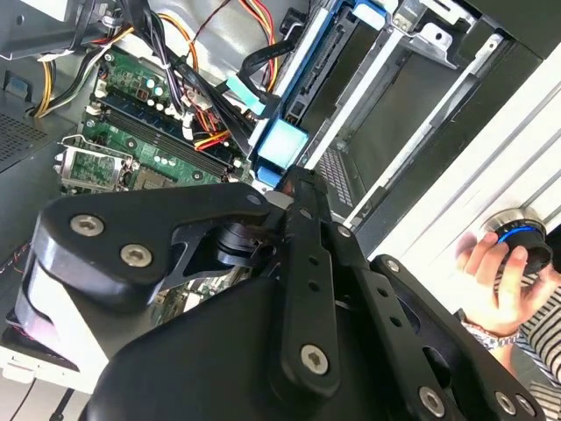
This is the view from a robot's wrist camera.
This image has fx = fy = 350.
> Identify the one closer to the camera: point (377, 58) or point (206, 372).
point (206, 372)
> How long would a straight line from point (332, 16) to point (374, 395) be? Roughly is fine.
about 7 inches
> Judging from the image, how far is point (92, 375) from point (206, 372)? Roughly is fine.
about 1 inch
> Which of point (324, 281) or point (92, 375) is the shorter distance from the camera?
point (92, 375)
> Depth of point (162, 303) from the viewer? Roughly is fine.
about 17 inches
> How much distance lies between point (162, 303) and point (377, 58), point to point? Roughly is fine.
about 15 inches
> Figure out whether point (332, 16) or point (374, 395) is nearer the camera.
point (374, 395)
